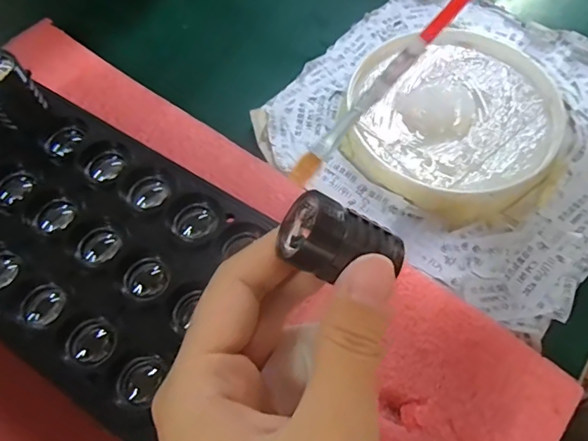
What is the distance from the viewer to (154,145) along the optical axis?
0.906 ft

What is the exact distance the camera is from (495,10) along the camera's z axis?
33.1 centimetres

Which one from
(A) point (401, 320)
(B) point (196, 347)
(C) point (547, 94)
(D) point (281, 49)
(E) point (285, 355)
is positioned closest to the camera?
(B) point (196, 347)

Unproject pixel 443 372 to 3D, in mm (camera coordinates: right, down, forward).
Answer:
(66, 67, 212)

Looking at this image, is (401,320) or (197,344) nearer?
(197,344)

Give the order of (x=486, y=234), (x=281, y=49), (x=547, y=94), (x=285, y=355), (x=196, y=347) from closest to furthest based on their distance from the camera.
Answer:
(x=196, y=347), (x=285, y=355), (x=486, y=234), (x=547, y=94), (x=281, y=49)

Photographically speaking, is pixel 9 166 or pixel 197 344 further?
pixel 9 166

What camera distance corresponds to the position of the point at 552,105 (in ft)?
0.90

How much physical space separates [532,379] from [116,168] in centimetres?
20.9

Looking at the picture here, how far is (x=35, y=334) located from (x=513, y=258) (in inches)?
8.62

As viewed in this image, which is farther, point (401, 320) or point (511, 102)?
point (511, 102)

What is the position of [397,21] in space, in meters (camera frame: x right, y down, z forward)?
(0.071, -0.136, 0.329)

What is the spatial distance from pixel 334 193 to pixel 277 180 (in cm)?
3.3

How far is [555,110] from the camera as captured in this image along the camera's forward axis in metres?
0.27

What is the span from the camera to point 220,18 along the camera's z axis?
0.35 metres

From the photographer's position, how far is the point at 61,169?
0.23m

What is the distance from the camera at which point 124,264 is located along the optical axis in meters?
0.20

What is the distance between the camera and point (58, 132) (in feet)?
0.77

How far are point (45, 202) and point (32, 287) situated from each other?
4.2 centimetres

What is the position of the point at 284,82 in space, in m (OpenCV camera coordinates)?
(-0.006, -0.087, 0.307)

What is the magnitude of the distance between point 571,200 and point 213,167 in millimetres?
196

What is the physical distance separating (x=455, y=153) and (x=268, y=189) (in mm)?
104

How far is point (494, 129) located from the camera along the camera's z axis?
0.888 feet
